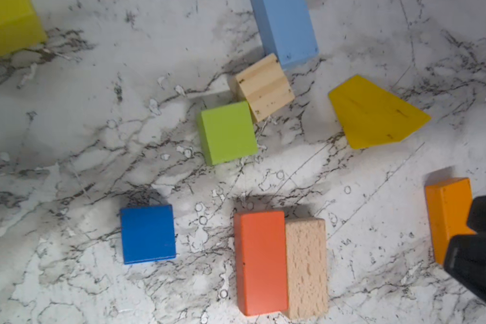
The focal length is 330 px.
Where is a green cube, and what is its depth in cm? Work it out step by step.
Pixel: (225, 123)
Edges: (221, 107), (233, 159)
Span in the image = √((233 - 221)² + (159 - 107)²) = 53 px
True span ≈ 3.0 cm
Distance from the camera = focal length · true span / span in the image = 330 · 3.0 / 53 = 18.7 cm
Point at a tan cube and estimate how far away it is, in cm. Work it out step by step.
Pixel: (264, 87)
Edges: (245, 100), (285, 75)
Span in the image = √((285 - 245)² + (100 - 75)²) = 47 px
True span ≈ 3.0 cm
Distance from the camera = focal length · true span / span in the image = 330 · 3.0 / 47 = 21.1 cm
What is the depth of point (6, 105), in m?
0.176
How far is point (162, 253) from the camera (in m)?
0.186
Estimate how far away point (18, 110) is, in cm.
17.8
